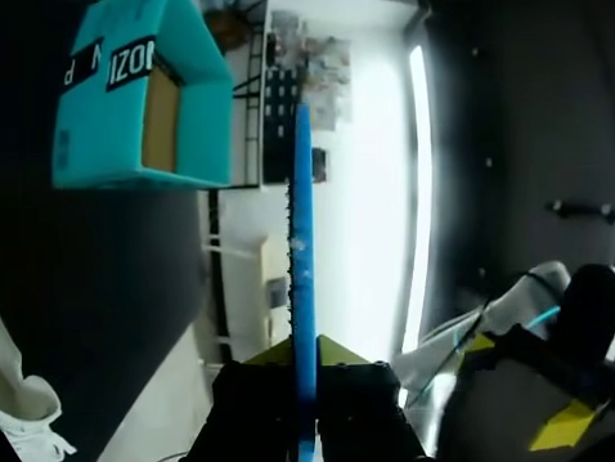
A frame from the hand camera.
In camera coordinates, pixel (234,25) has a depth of 237.5cm.
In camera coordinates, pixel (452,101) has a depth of 260.9cm.
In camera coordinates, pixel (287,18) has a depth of 258.3cm.
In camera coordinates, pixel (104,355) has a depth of 31.4cm.
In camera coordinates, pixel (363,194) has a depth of 307.3cm.
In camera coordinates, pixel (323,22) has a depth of 277.5cm.
